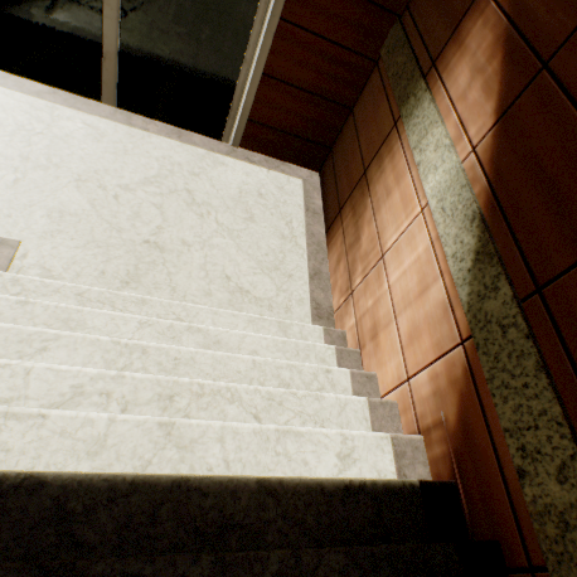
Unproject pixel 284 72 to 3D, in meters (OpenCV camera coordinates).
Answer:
(-0.03, -2.05, 3.92)

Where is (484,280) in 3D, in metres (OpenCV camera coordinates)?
(0.99, -0.04, 1.97)

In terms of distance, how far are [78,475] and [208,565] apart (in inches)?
21.7

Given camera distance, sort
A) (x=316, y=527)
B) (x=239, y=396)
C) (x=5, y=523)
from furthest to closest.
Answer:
(x=239, y=396) → (x=316, y=527) → (x=5, y=523)

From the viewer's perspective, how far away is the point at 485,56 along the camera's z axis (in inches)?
92.6

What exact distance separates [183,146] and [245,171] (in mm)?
657

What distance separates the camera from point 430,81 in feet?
9.46

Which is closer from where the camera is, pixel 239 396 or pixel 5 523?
pixel 5 523

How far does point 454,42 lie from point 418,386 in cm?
229

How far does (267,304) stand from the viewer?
3.47 m

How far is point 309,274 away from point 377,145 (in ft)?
4.25

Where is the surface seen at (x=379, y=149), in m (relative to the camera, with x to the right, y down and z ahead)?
(0.79, -1.18, 3.44)

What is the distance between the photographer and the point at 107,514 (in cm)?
140

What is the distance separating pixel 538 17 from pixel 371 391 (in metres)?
2.30

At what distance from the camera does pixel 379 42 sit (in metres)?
3.70

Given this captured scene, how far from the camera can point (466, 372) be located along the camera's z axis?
200 centimetres

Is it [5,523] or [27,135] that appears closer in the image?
[5,523]

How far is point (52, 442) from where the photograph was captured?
1.62 m

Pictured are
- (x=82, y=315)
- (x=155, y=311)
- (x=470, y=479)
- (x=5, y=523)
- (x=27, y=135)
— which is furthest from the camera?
(x=27, y=135)

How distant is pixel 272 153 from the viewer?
15.2 ft

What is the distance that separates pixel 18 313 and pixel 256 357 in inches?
53.7

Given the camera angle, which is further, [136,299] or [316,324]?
[316,324]

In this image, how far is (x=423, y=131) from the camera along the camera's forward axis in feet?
9.10
